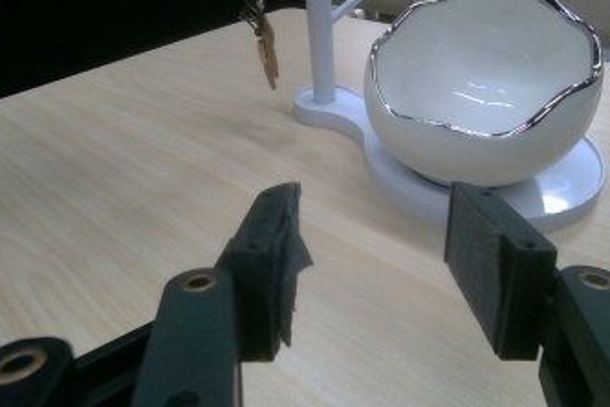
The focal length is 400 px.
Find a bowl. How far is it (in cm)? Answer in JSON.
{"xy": [486, 65], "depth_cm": 27.1}
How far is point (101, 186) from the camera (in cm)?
28.5
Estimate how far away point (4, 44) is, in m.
0.530
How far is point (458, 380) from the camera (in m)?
0.170
